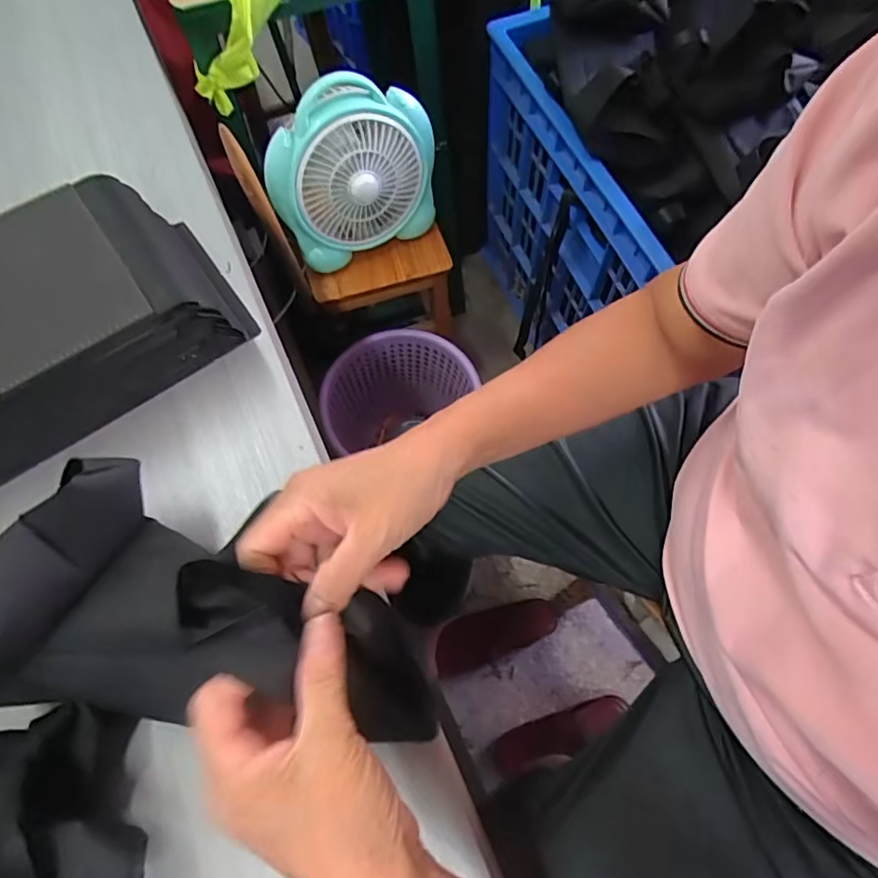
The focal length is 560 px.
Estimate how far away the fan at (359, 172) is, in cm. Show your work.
Edge pixels: (337, 71), (337, 271)
Physical size ≈ 28.6 cm
Size in the image = 271 - 71 = 200 px
Depth = focal length · physical size / size in the image = 560 · 28.6 / 200 = 80.1 cm
